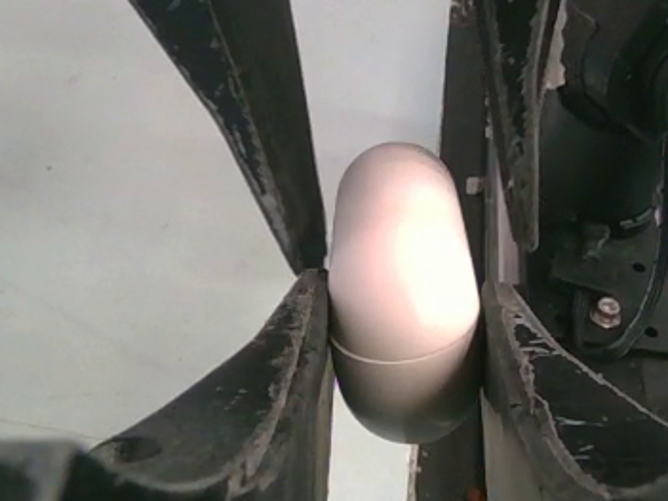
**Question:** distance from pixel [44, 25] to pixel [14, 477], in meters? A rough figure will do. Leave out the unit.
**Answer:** 0.52

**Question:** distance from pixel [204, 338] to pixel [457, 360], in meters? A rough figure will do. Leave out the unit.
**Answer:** 0.23

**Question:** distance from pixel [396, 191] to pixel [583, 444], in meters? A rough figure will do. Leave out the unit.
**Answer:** 0.07

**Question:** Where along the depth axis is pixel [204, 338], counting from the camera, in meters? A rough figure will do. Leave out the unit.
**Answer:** 0.35

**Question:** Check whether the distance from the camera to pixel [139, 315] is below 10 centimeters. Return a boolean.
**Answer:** False

